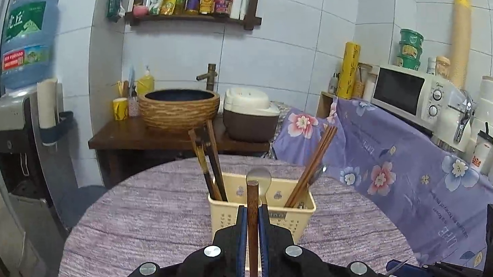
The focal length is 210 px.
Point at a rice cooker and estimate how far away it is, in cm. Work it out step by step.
Pixel: (249, 116)
Edge pixels: (223, 112), (278, 118)
Size in the image = √((278 − 223)² + (118 − 112)²) = 55 px
True size ≈ 21.9 cm
Depth = focal length × true size / size in the image = 210 × 21.9 / 55 = 83.6 cm
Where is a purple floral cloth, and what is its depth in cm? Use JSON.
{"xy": [429, 191], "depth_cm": 55.7}
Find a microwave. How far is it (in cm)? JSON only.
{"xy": [412, 94], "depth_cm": 72.6}
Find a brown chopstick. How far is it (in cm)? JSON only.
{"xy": [251, 185], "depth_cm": 11.5}
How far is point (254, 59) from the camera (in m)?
1.139
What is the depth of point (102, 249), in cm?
29.0
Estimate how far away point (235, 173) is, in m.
0.613
